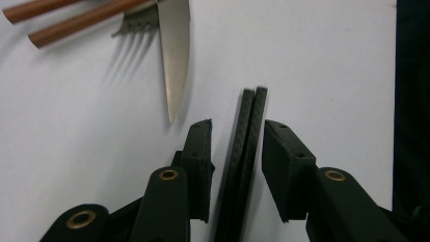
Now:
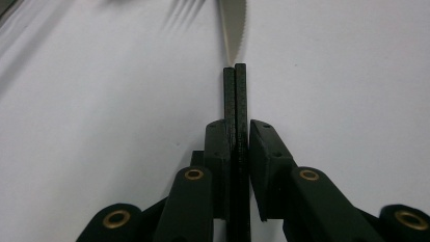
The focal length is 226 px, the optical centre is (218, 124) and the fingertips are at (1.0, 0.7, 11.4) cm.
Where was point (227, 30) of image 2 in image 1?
[169, 80]
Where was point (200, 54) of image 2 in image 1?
[144, 105]
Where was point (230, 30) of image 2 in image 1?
[171, 81]
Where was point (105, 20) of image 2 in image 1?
[43, 74]
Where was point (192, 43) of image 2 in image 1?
[135, 95]
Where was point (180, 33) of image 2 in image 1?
[122, 85]
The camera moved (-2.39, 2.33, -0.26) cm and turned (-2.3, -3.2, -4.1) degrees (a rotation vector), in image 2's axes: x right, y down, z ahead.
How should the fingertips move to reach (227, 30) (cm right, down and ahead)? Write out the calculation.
Same point in image 1: (169, 80)
Lens distortion: small
Without the rotation = (169, 80) rotated by (2.3, 3.2, 4.1) degrees = (185, 68)
Disparity in x = 185 - 227 = -42 px
Pixels from centre = 185 - 218 = -33 px
Depth = (focal length · move right - pixels from centre · move ahead) / disparity = (226 · (-2.39) - (-33) · (-0.26)) / (-42) = (-540.14 - 8.58) / (-42) = -548.72 / (-42) = 13.1 cm
Right of the camera = (x - centre x) · depth / focal length = (227 - 218) · 13.1 / 226 = 0.5 cm
Down from the camera = (y - centre y) · depth / focal length = (30 - 124) · 13.1 / 226 = -5.4 cm
Offset = (right, down, depth) - fingertips = (0.5, -5.4, 13.1) - (1.0, 0.7, 11.4) = (-0.5, -6.1, 1.7) cm
Would the fingertips close on that exact spot? no
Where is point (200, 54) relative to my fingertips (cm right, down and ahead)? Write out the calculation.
Same point in image 1: (144, 105)
Lens distortion: small
Without the rotation = (144, 105) rotated by (2.3, 3.2, 4.1) degrees = (159, 91)
Disparity in x = 159 - 200 = -41 px
Pixels from centre = 159 - 218 = -59 px
Depth = (focal length · move right - pixels from centre · move ahead) / disparity = (226 · (-2.39) - (-59) · (-0.26)) / (-41) = (-540.14 - 15.34) / (-41) = -555.48 / (-41) = 13.5 cm
Right of the camera = (x - centre x) · depth / focal length = (200 - 218) · 13.5 / 226 = -1.1 cm
Down from the camera = (y - centre y) · depth / focal length = (54 - 124) · 13.5 / 226 = -4.2 cm
Offset = (right, down, depth) - fingertips = (-1.1, -4.2, 13.5) - (1.0, 0.7, 11.4) = (-2.1, -4.9, 2.1) cm
Would the fingertips close on that exact spot? no
